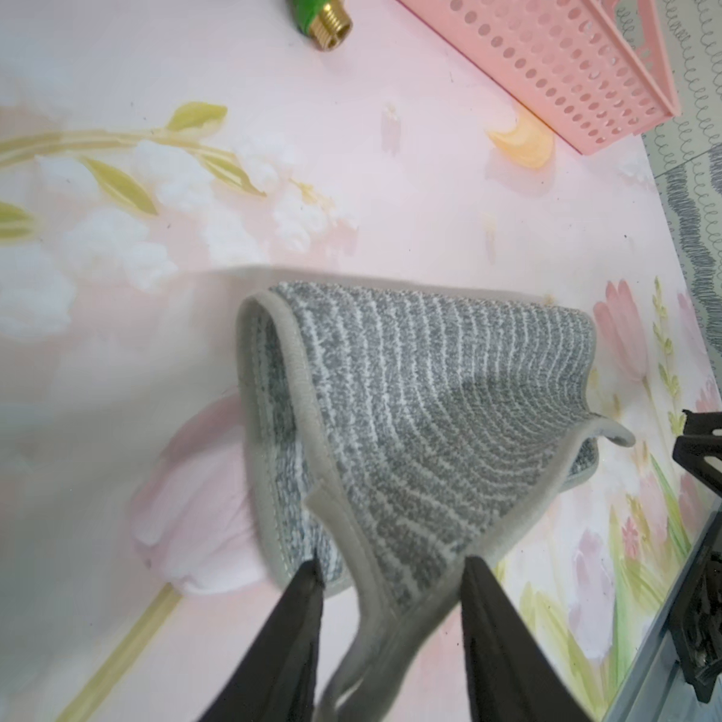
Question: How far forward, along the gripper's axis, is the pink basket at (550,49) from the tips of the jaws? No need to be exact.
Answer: 0.31 m

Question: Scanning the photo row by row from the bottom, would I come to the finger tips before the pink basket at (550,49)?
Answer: yes

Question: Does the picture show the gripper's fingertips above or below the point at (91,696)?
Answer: above

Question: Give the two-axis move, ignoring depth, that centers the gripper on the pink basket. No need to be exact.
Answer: right: 0.12 m, up: 0.14 m

